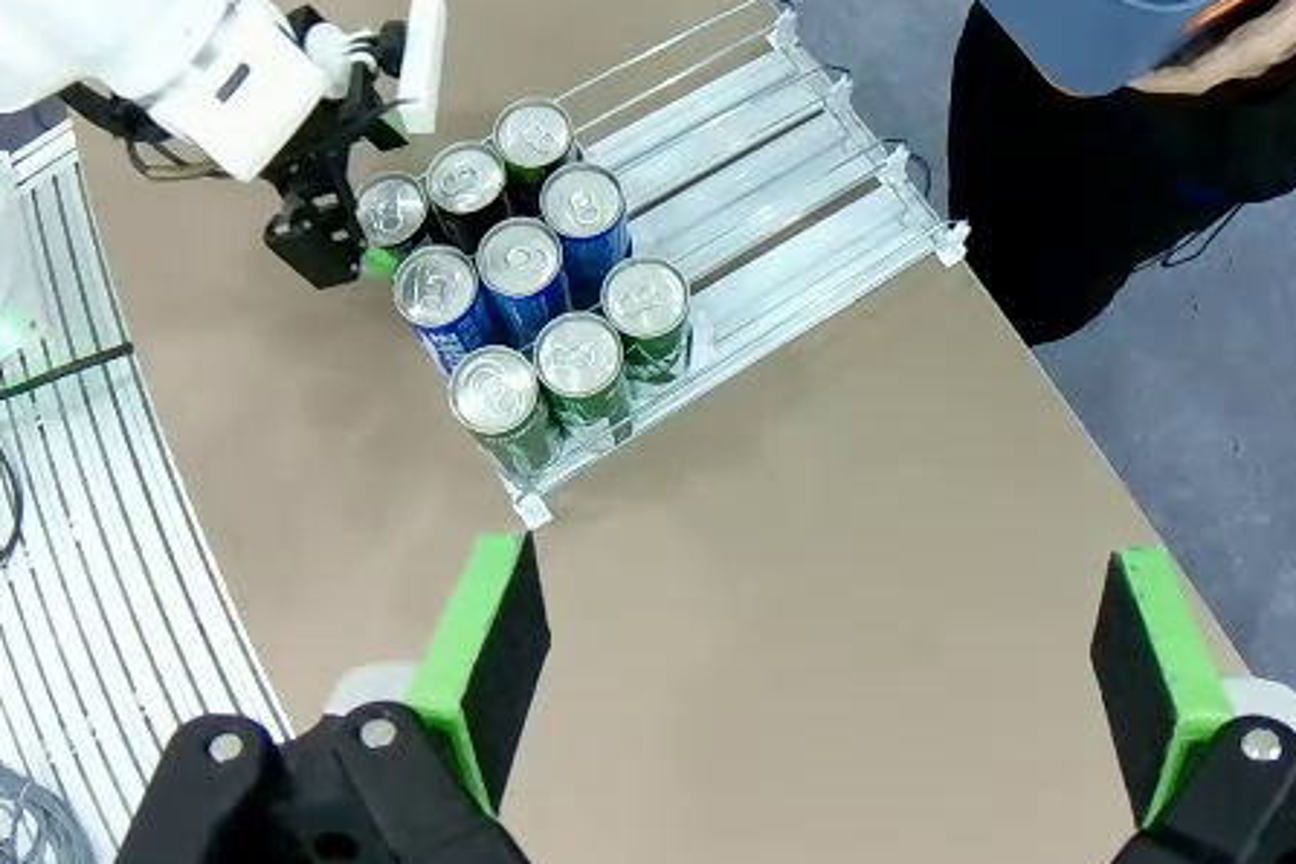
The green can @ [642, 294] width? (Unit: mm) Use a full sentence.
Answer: The estimated width of the green can @ [642, 294] is 44 millimeters.
